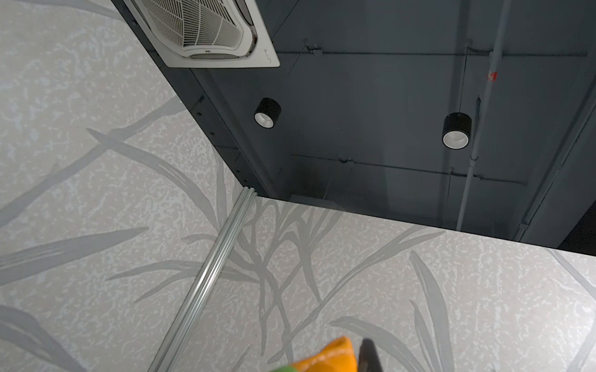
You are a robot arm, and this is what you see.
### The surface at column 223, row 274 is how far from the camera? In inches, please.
32.4in or so.

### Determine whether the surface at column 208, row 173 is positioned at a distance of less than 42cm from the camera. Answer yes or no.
No

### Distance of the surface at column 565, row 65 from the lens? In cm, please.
The camera is 197.1cm from the surface at column 565, row 65.

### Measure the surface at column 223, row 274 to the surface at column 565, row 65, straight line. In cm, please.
264.7cm or so.

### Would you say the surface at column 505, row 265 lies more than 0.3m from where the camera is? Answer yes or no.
Yes

